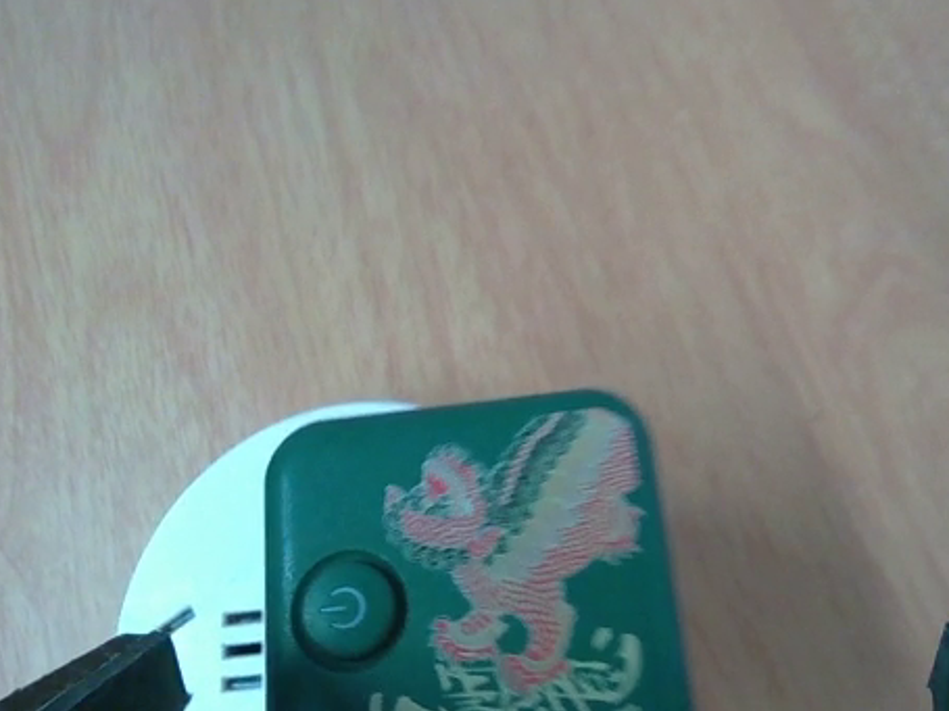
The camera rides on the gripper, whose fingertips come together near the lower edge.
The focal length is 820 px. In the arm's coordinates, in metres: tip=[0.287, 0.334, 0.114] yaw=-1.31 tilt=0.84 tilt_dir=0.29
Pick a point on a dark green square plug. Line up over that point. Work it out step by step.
Dark green square plug: at (478, 609)
Spot straight below the gripper: (556, 682)
Offset right in the picture ≈ -0.011 m
Offset up in the picture ≈ 0.009 m
Picture right, in the arm's axes = (cos(yaw), sin(yaw)) = (cos(-1.31), sin(-1.31)) = (0.258, -0.966)
Picture up, in the arm's axes = (-sin(yaw), cos(yaw)) = (0.966, 0.258)
Move = offset right × picture right + offset up × picture up = -0.011 × (0.258, -0.966) + 0.009 × (0.966, 0.258) = (0.006, 0.013) m
Goal = tip + move = (0.287, 0.334) + (0.006, 0.013) = (0.293, 0.347) m
Length of the move = √(0.006² + 0.013²) = 0.014 m
Already lined up (within 0.02 m)? 0.014 < 0.02, so yes
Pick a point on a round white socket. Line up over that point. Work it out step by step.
Round white socket: at (205, 593)
Spot straight below the gripper: (556, 682)
Offset right in the picture ≈ -0.075 m
Offset up in the picture ≈ 0.020 m
Picture right, in the arm's axes = (cos(yaw), sin(yaw)) = (cos(-1.31), sin(-1.31)) = (0.258, -0.966)
Picture up, in the arm's axes = (-sin(yaw), cos(yaw)) = (0.966, 0.258)
Move = offset right × picture right + offset up × picture up = -0.075 × (0.258, -0.966) + 0.020 × (0.966, 0.258) = (0.000, 0.078) m
Goal = tip + move = (0.287, 0.334) + (0.000, 0.078) = (0.287, 0.412) m
Length of the move = √(0.000² + 0.078²) = 0.078 m
Already lined up (within 0.02 m)? 0.078 ≥ 0.02, so no
